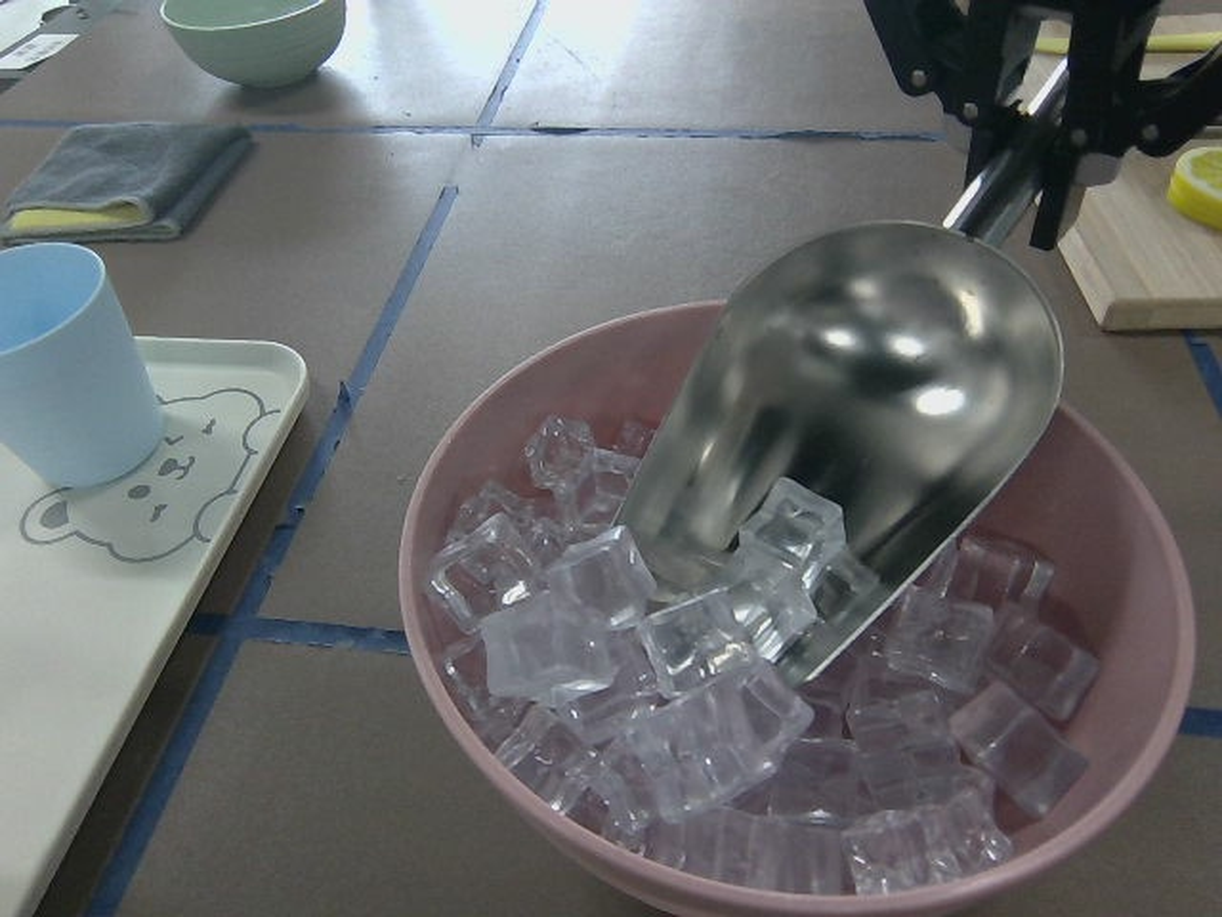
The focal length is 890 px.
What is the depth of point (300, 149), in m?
0.598
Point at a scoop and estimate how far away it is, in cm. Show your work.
Pixel: (881, 371)
Endpoints: (792, 253), (1011, 472)
Size in pixels = sqrt((1011 - 792)^2 + (472 - 253)^2) = 310 px
Real size: about 8.9 cm
Depth = focal length * real size / size in pixels = 890 * 8.9 / 310 = 25.6 cm
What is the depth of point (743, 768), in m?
0.226
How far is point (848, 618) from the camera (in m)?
0.250
